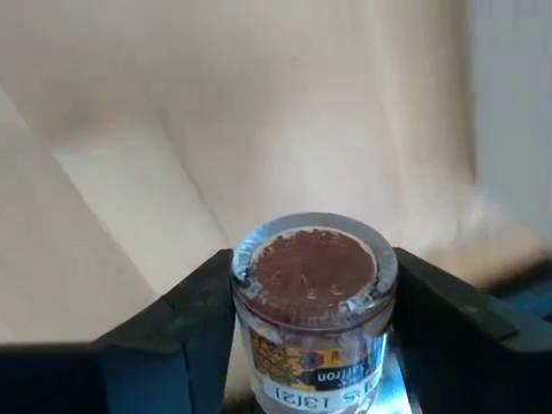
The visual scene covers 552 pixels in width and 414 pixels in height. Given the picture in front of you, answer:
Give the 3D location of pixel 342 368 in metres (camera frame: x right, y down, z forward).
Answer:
(0.015, 0.037, 0.084)

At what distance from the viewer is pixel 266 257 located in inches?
3.60

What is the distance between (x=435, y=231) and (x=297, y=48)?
130 millimetres

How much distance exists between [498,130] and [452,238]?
0.259 ft

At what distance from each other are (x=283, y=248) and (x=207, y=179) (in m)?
0.091

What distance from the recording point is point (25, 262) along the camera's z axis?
17.4 cm

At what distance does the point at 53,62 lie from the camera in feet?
0.460

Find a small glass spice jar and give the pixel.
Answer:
(314, 311)

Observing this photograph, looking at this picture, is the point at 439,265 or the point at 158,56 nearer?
the point at 158,56

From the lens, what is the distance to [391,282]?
0.276 feet

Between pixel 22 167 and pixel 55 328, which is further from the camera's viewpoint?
pixel 55 328

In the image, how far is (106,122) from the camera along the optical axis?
0.154m

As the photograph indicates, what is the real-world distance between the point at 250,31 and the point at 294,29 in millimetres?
19

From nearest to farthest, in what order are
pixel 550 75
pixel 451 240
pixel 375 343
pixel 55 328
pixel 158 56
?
pixel 375 343
pixel 550 75
pixel 158 56
pixel 55 328
pixel 451 240

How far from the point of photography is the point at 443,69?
17.3 cm

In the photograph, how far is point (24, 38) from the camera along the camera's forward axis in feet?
0.442

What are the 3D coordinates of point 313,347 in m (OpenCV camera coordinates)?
(0.008, 0.030, 0.081)

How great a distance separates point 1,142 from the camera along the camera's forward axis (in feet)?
0.488
